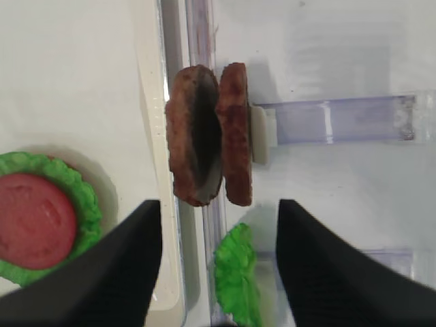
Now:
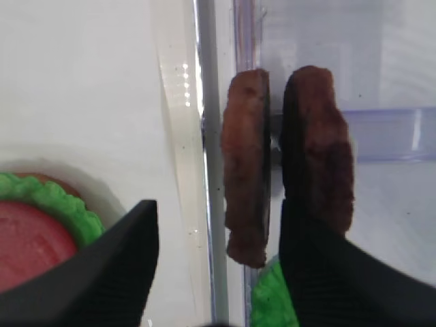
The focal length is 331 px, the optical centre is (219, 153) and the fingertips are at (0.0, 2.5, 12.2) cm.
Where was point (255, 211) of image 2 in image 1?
[186, 157]
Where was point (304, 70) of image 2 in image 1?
[230, 65]
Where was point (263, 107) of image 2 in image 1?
[195, 88]
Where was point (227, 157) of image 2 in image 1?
[167, 119]
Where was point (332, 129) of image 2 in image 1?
[232, 97]
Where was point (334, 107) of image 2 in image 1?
[239, 85]
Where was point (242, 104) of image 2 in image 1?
[180, 85]
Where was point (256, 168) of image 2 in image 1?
[185, 125]
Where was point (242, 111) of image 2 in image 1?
[178, 89]
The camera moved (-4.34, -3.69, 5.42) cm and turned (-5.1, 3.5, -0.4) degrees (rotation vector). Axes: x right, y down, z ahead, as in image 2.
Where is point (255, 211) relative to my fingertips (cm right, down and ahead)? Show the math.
Match in image 1: (186, 157)
Lens distortion: small
Without the rotation = (186, 157) rotated by (5.1, -3.5, 0.4) degrees = (165, 127)
Parallax in x = 165 - 255 = -90 px
Pixels from centre = 165 - 219 = -54 px
Depth = (focal length * move right - pixels from centre * move ahead) / parallax = (331 * (-4.34) - (-54) * 5.42) / (-90) = (-1436.54 - (-292.68)) / (-90) = -1143.86 / (-90) = 12.7 cm
Right of the camera = (x - centre x) * depth / focal length = (255 - 219) * 12.7 / 331 = 1.4 cm
Down from the camera = (y - centre y) * depth / focal length = (211 - 153) * 12.7 / 331 = 2.2 cm
Offset = (right, down, depth) - fingertips = (1.4, 2.2, 12.7) - (0.0, 2.5, 12.2) = (1.4, -0.3, 0.5) cm
If I closed now, would that point be between the fingertips? maybe
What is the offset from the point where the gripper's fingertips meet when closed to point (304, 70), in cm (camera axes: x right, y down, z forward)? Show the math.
Match in image 1: (230, 65)
Lens distortion: small
Without the rotation = (230, 65) rotated by (5.1, -3.5, 0.4) degrees = (211, 33)
Parallax in x = 211 - 304 = -93 px
Pixels from centre = 211 - 219 = -8 px
Depth = (focal length * move right - pixels from centre * move ahead) / parallax = (331 * (-4.34) - (-8) * 5.42) / (-93) = (-1436.54 - (-43.36)) / (-93) = -1393.18 / (-93) = 15.0 cm
Right of the camera = (x - centre x) * depth / focal length = (304 - 219) * 15.0 / 331 = 3.9 cm
Down from the camera = (y - centre y) * depth / focal length = (70 - 153) * 15.0 / 331 = -3.8 cm
Offset = (right, down, depth) - fingertips = (3.9, -3.8, 15.0) - (0.0, 2.5, 12.2) = (3.9, -6.3, 2.8) cm
If I closed now, would that point be between the fingertips? no
